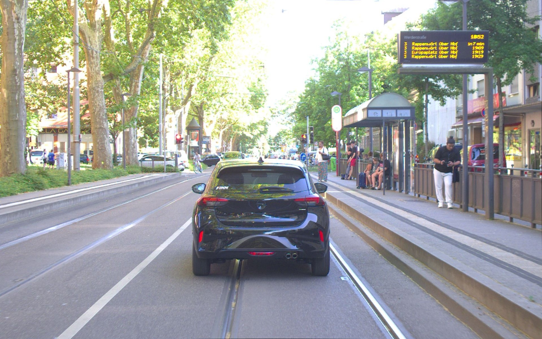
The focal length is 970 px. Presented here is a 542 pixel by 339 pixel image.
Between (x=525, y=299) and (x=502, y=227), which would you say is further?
(x=502, y=227)

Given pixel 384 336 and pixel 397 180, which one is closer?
pixel 384 336

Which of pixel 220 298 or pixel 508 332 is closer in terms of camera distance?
pixel 508 332

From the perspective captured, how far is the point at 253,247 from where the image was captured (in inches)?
434

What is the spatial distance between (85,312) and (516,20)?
3177 centimetres

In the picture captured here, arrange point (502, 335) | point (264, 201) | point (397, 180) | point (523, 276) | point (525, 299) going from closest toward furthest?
point (502, 335)
point (525, 299)
point (523, 276)
point (264, 201)
point (397, 180)

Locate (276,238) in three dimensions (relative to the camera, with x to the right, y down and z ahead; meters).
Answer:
(0.09, 0.82, 11.03)

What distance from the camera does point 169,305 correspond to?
31.9 feet

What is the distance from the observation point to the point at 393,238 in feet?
50.0

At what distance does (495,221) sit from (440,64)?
3.02 meters

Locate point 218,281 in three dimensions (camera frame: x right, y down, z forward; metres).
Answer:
(-0.60, 1.37, 11.54)

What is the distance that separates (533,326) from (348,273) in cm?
526

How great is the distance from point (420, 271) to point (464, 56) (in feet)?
24.0

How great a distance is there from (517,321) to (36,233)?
1258cm

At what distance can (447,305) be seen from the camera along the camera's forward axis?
375 inches

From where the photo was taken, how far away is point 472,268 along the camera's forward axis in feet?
33.2

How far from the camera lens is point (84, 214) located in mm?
23921

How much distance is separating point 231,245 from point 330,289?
1250mm

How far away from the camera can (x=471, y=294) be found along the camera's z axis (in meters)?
9.40

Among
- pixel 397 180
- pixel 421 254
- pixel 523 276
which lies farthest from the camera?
pixel 397 180

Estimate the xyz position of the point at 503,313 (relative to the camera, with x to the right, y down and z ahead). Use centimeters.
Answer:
(199, 124, 821)

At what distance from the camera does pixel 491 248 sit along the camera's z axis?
1221 centimetres

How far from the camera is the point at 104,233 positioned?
1838 centimetres
